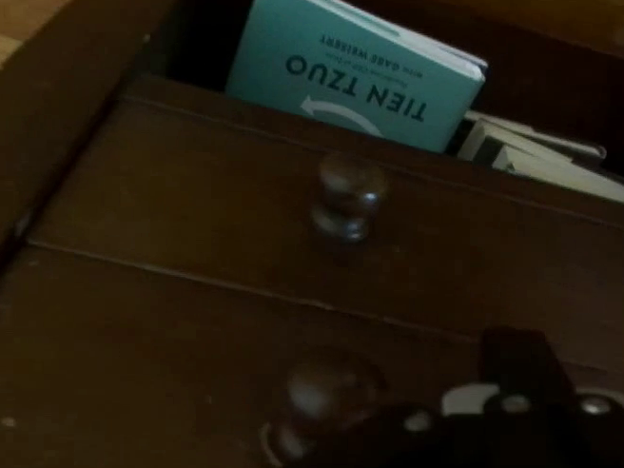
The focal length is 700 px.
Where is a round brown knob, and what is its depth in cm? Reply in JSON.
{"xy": [351, 177], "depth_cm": 23.9}
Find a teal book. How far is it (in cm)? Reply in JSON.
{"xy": [338, 68], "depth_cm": 46.6}
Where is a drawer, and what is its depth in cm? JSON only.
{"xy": [185, 196], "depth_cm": 24.1}
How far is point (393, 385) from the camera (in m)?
0.20
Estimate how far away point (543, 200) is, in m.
0.31
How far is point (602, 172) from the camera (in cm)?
55.9
